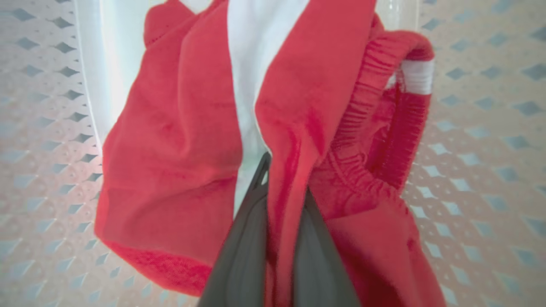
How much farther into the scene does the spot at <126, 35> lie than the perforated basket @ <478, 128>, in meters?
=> around 0.035 m
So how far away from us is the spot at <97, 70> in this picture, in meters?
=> around 0.118 m
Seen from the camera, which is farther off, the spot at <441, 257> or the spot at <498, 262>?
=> the spot at <441, 257>
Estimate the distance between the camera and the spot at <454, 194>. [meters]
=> around 0.104 m
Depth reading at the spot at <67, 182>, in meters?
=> around 0.104 m
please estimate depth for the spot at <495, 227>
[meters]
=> around 0.086 m
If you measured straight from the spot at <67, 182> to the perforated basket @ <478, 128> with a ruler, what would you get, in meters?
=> around 0.204 m
